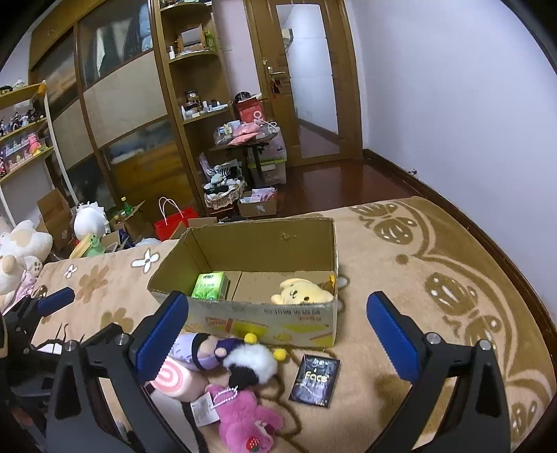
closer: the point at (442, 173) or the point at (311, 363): The point at (311, 363).
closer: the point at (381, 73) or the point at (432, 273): The point at (432, 273).
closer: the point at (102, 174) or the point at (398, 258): The point at (398, 258).
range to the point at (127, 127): 103.7 cm.
